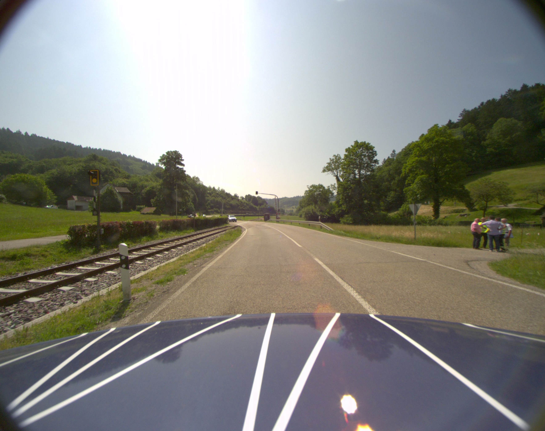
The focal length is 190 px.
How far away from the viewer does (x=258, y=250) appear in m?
9.27

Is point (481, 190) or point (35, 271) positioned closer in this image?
point (35, 271)

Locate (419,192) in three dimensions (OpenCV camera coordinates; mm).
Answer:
(33512, -5864, 44076)

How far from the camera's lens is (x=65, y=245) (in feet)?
31.8

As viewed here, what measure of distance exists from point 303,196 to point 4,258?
60.0 m

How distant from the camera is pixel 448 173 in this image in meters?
40.9

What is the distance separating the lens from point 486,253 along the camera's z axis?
358 inches

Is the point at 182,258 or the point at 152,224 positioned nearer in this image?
the point at 182,258

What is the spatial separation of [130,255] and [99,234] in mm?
3221

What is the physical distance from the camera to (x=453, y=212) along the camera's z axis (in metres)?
55.8

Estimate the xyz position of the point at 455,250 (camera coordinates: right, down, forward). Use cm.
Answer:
(921, 163, 967)

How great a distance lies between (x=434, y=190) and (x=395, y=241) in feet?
120

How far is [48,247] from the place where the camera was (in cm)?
918

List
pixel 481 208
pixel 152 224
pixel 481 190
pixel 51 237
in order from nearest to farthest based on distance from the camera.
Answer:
1. pixel 51 237
2. pixel 152 224
3. pixel 481 190
4. pixel 481 208

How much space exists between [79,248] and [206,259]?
7.60 m

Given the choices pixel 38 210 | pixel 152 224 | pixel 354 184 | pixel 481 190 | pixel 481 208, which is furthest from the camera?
pixel 38 210

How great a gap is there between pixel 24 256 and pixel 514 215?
69.7 metres

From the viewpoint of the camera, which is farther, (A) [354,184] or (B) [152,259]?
(A) [354,184]

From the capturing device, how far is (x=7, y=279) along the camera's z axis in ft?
21.3

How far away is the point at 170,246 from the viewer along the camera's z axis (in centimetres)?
1189

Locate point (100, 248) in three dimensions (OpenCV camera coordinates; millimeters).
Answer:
(-9411, 1676, 10383)

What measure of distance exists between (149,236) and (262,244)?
9833mm

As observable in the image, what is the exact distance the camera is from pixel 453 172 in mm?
39691
